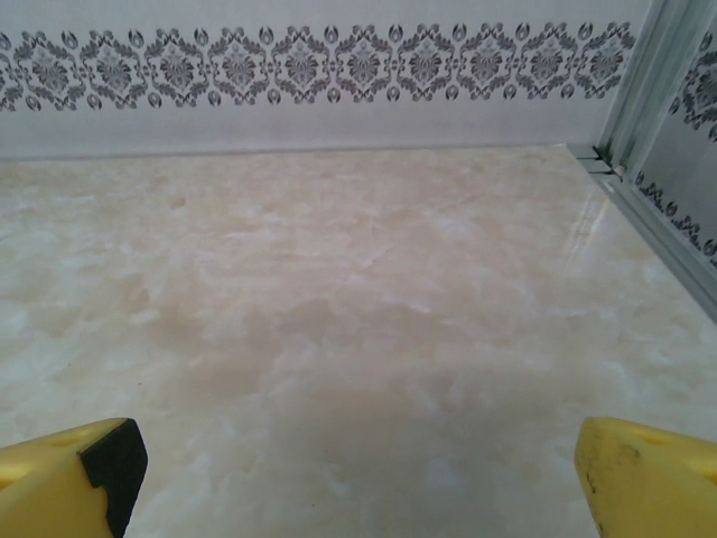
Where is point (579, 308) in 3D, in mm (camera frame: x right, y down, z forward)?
(142, 22, 281)

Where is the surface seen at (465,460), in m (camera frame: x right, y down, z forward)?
(0.051, 0.089, 0.210)

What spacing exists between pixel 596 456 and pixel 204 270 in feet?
0.90

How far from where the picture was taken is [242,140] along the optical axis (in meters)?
0.47

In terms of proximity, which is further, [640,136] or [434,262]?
[640,136]

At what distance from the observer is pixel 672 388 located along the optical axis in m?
0.24

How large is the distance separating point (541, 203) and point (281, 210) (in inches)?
8.60

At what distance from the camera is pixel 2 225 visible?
0.35m

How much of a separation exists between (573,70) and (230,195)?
356mm

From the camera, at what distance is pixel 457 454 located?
21.2 centimetres

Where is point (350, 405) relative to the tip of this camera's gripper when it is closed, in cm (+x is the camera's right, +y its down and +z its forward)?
(-0.5, 3.4, 13.9)

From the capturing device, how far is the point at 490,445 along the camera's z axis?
215 mm

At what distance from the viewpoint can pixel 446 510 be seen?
7.60 inches

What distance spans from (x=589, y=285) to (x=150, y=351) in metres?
0.28

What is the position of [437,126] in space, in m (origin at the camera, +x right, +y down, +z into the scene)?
(0.083, -0.157, 0.467)

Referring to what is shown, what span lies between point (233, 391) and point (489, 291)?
0.564ft

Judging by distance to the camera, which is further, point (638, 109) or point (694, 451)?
point (638, 109)

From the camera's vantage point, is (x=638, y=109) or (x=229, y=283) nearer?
(x=229, y=283)

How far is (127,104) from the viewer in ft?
1.43

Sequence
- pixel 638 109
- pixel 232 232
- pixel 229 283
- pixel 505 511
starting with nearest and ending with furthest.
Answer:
pixel 505 511 → pixel 229 283 → pixel 232 232 → pixel 638 109

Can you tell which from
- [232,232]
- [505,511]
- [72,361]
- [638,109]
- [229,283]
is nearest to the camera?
[505,511]

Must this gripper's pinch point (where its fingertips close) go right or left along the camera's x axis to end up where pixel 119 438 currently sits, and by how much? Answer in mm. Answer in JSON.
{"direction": "left", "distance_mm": 48}

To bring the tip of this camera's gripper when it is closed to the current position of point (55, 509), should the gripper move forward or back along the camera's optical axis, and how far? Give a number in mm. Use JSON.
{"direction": "back", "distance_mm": 24}

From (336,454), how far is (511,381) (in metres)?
0.10

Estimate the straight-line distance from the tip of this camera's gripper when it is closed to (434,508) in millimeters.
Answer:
126

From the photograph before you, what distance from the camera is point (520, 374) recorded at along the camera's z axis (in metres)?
0.24

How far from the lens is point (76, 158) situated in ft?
1.51
